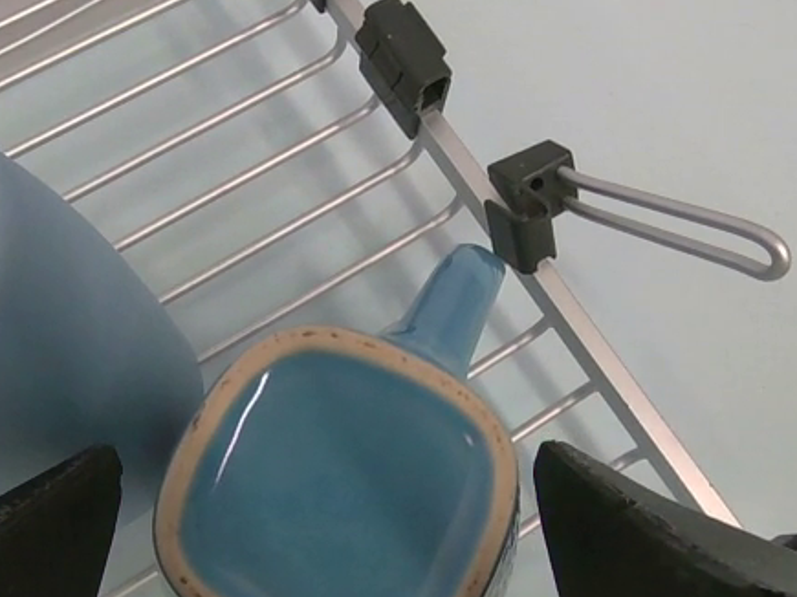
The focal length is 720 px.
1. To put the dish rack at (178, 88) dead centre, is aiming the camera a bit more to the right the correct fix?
No.
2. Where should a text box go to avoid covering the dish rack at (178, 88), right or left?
Right.
